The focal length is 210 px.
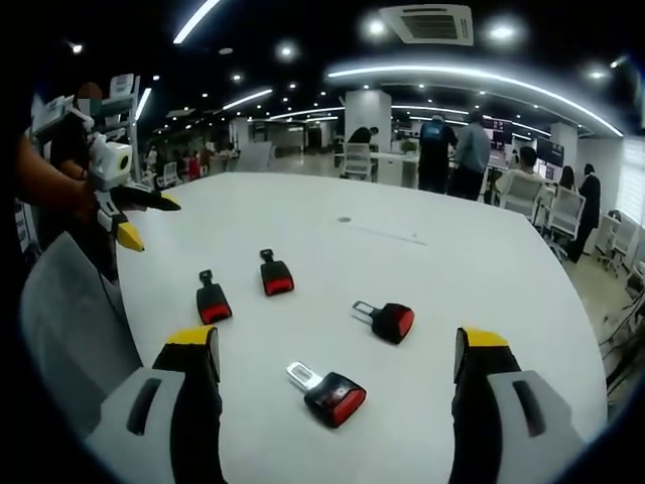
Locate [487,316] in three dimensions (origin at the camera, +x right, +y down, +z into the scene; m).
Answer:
(0.281, 0.136, 0.282)

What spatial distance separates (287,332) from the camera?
28.1 cm

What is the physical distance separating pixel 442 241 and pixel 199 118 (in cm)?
667.7

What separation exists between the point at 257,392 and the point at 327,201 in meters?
0.793

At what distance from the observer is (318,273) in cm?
41.9

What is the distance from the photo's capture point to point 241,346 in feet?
0.822

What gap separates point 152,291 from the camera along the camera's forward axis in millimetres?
326

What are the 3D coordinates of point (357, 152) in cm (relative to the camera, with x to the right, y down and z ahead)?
(42.8, -126.6, 294.0)

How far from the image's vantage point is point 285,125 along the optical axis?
572.0cm

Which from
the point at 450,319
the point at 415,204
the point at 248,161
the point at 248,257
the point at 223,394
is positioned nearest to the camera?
the point at 223,394

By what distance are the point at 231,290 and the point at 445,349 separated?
1.220 feet

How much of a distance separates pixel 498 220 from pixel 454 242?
0.476 m

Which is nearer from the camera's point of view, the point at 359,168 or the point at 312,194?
the point at 312,194

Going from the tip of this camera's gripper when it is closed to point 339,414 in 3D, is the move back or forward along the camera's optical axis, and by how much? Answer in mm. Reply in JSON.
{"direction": "forward", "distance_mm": 30}

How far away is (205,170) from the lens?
406.3cm

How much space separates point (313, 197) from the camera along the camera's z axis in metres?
0.949

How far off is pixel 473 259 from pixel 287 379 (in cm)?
50.2

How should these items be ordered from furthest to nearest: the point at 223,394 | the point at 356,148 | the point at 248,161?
the point at 356,148 > the point at 248,161 > the point at 223,394

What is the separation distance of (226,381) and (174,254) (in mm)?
424

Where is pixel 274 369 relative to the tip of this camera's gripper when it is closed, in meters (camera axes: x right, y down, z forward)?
(-0.070, 0.099, 0.097)

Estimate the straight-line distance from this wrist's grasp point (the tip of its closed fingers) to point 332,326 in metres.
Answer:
0.182

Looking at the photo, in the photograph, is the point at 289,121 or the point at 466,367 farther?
the point at 289,121

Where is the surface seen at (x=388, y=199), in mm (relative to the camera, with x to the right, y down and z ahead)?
(280, -185, 953)

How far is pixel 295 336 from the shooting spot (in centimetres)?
27.5

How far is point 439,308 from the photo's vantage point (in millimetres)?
317

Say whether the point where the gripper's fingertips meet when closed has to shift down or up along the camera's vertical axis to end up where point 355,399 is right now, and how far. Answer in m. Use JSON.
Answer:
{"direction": "down", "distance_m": 0.101}

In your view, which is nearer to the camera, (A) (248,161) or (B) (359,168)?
(A) (248,161)
